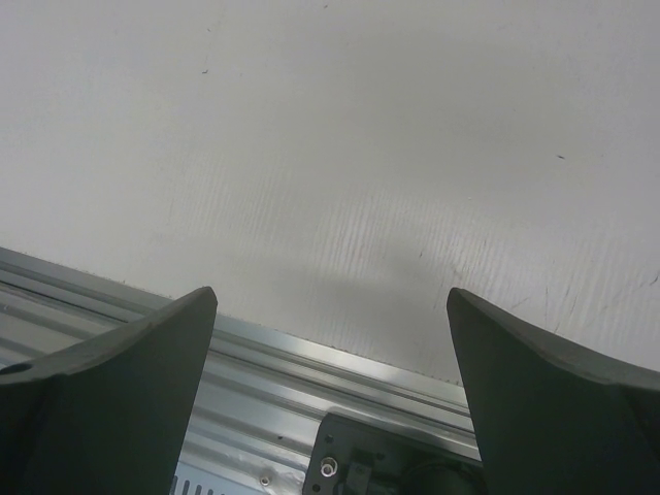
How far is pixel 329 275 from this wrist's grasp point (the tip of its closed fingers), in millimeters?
165

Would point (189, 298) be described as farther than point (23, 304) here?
No

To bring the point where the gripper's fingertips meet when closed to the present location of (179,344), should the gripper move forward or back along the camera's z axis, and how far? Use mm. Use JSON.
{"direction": "back", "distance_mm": 33}

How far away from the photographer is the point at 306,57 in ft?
1.039

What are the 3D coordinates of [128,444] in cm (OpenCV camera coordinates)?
(-4.5, 4.3, 8.9)

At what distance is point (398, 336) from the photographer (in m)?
0.305

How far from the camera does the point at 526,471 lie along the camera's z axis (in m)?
0.090

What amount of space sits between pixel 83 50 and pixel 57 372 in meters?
0.382

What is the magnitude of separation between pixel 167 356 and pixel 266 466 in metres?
0.256

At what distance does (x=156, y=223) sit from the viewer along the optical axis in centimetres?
33.8

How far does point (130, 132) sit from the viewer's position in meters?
0.342

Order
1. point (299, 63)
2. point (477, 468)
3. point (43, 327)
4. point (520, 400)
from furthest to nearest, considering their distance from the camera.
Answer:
point (43, 327) → point (299, 63) → point (477, 468) → point (520, 400)

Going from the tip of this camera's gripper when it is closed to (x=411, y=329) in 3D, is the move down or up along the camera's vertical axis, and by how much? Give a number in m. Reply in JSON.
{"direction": "down", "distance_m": 0.040}

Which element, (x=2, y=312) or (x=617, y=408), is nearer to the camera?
(x=617, y=408)

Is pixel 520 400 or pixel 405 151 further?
pixel 405 151

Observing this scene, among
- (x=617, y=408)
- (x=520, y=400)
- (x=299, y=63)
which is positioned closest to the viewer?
(x=617, y=408)

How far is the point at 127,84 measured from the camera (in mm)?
342

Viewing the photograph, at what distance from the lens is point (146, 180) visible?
1.113ft

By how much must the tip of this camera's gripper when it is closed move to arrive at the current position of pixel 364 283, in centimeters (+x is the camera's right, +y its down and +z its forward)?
(2.7, 0.6, 16.0)

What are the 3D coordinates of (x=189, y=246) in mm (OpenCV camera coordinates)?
(-118, -5, 333)

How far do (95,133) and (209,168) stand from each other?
0.112 meters

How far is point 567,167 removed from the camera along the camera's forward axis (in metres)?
0.286

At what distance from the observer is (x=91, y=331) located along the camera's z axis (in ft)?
1.141

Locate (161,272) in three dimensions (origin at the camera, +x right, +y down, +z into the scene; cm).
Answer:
(-14.3, 1.7, 33.7)

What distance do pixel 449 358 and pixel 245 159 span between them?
222mm

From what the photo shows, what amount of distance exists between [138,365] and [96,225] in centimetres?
30.5

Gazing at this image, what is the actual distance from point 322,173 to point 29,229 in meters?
0.271
